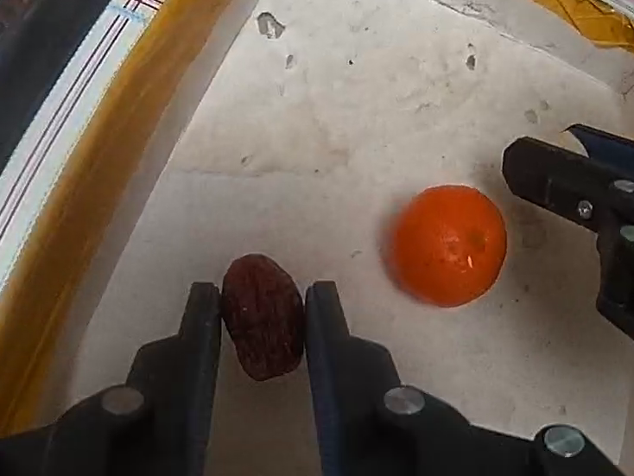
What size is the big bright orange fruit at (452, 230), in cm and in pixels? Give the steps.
Real span ≈ 3.5 cm
Opposite edges: (428, 303), (467, 186)
Span in pixels = √((467 - 428)² + (303 - 186)²) = 123 px
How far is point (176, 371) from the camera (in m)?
0.084
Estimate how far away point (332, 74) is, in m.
0.190
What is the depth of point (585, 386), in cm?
14.4
